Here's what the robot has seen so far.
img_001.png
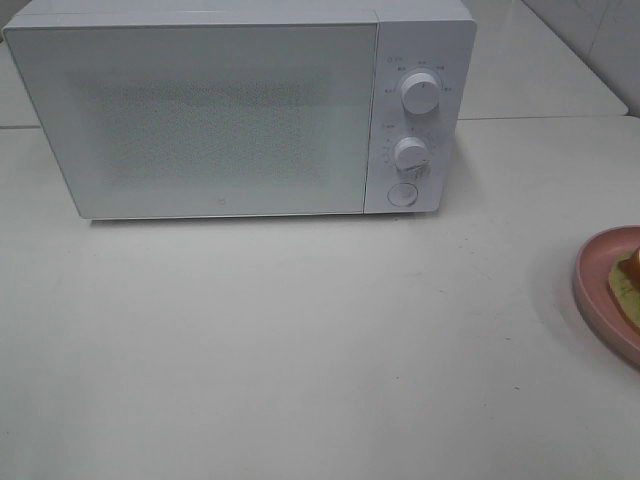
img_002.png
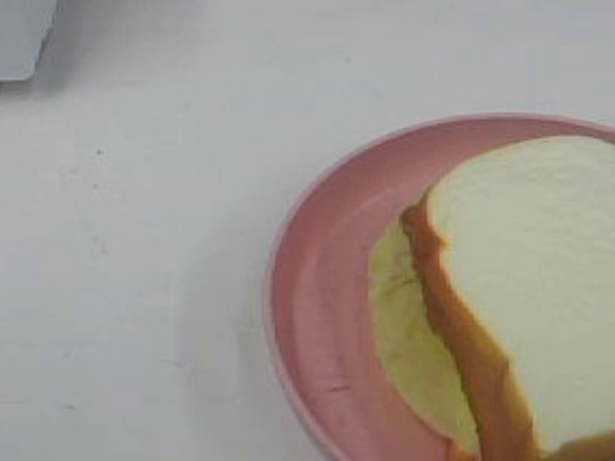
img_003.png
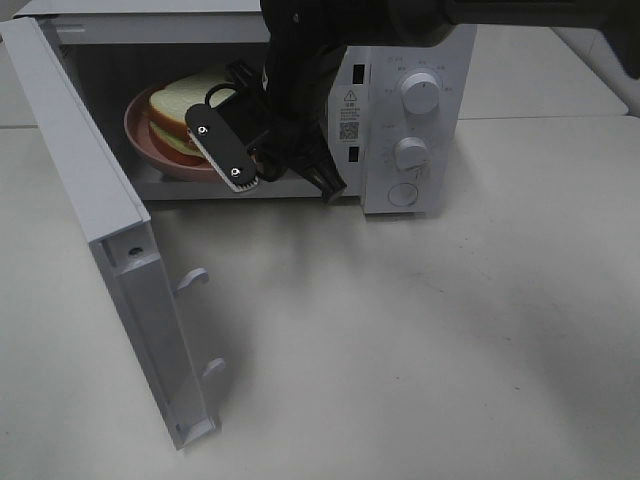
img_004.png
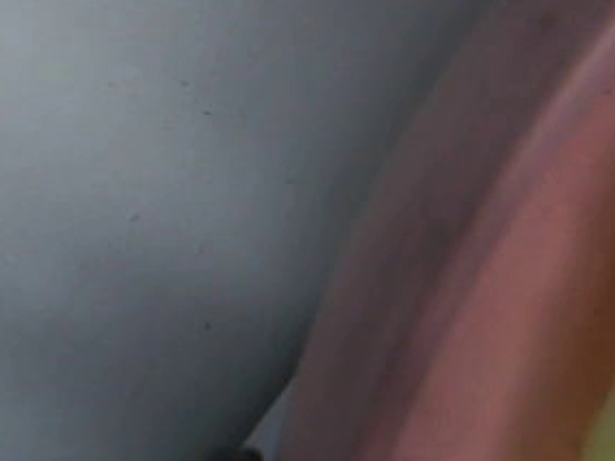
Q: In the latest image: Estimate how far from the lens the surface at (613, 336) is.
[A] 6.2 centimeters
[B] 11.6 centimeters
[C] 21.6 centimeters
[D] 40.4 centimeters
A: [B] 11.6 centimeters
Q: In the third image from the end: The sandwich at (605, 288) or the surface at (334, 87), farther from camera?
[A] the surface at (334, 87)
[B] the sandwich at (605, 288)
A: [A] the surface at (334, 87)
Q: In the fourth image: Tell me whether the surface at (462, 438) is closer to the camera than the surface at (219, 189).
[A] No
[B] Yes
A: [B] Yes
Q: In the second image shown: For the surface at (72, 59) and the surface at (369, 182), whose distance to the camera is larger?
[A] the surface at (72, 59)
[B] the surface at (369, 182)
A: [A] the surface at (72, 59)
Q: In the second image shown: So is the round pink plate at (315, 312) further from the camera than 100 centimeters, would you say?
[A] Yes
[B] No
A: [B] No
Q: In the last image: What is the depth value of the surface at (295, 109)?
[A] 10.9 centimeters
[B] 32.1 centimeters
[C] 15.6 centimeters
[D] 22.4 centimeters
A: [D] 22.4 centimeters
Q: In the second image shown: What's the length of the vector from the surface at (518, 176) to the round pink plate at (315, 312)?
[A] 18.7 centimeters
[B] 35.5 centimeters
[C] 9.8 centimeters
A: [C] 9.8 centimeters
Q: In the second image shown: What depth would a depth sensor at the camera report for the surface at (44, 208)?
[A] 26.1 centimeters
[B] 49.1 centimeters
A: [B] 49.1 centimeters
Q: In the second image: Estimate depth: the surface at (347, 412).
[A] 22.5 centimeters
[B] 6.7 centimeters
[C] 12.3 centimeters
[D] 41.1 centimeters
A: [D] 41.1 centimeters
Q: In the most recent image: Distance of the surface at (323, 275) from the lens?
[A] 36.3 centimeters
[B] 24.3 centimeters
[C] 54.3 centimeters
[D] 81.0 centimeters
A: [B] 24.3 centimeters
